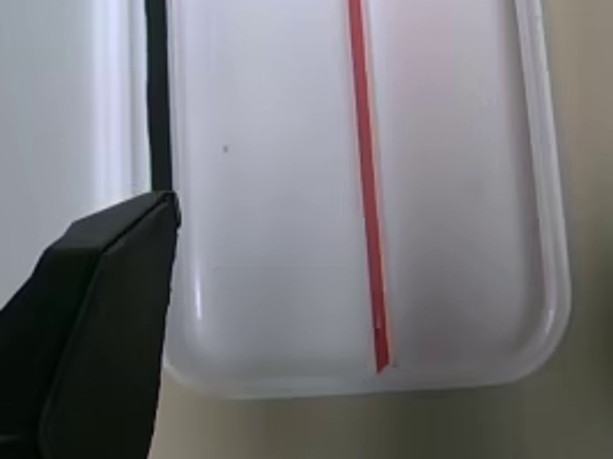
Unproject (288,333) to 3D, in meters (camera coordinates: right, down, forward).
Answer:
(-0.004, 0.022, 0.194)

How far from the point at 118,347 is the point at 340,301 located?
0.305 feet

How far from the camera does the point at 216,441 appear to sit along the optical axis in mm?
197

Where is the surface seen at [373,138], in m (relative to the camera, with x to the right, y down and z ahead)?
(0.014, -0.020, 0.194)

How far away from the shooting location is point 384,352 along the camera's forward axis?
0.188 metres

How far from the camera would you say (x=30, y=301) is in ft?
0.316

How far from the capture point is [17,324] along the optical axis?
0.093 metres

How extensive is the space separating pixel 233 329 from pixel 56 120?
0.188ft

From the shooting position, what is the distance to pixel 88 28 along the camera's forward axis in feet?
0.665

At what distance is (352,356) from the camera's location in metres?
0.189

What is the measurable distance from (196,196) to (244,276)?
0.071 ft

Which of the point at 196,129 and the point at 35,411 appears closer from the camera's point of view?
the point at 35,411

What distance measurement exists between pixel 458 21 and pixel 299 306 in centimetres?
7.0

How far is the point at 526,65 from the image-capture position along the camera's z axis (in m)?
0.186

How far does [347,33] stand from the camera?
20.0cm

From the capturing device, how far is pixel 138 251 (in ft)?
0.367

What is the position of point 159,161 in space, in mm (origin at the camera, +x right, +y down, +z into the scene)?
(-32, -15, 204)

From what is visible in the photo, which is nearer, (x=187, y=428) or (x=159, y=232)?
(x=159, y=232)

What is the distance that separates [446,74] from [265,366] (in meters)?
0.073

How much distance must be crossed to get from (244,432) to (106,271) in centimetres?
10.2

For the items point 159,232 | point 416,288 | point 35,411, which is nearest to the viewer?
point 35,411

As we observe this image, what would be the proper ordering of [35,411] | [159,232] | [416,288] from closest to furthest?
[35,411]
[159,232]
[416,288]
